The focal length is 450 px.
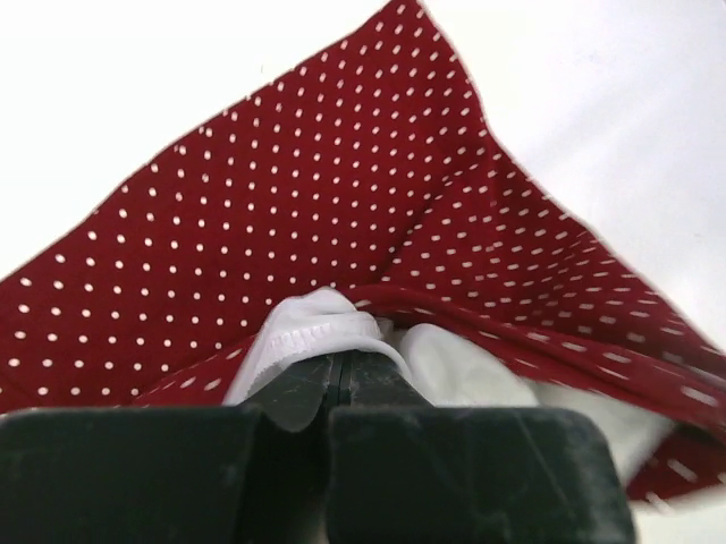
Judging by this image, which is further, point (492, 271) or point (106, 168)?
point (492, 271)

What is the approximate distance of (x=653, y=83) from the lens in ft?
1.172

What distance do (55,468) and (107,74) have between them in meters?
0.243

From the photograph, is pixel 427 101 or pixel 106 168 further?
pixel 427 101

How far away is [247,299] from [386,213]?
3.59 inches

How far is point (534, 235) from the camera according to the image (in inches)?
10.06

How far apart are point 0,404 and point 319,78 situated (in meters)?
0.219

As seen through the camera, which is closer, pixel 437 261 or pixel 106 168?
pixel 106 168

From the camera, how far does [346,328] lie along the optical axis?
0.430ft

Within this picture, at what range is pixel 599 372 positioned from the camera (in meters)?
0.159

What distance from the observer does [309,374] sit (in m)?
0.095

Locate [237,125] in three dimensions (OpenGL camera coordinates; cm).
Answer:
(-6.7, 8.0, -23.2)

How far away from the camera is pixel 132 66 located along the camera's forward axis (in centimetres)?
22.2

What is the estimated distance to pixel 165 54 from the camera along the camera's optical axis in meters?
0.228

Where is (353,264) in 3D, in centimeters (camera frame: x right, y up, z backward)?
(-0.7, 0.8, -24.6)

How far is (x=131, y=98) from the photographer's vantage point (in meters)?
0.220

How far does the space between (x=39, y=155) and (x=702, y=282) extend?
448 mm
